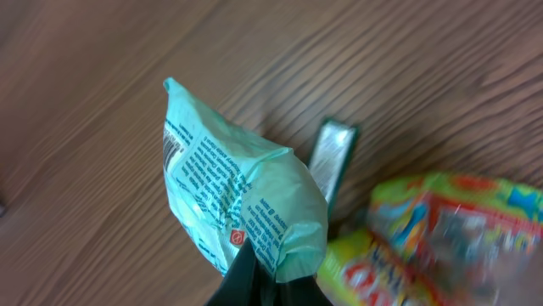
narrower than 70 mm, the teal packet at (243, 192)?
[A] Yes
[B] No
[A]
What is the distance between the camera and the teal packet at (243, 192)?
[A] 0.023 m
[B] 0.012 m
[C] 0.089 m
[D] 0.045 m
[C]
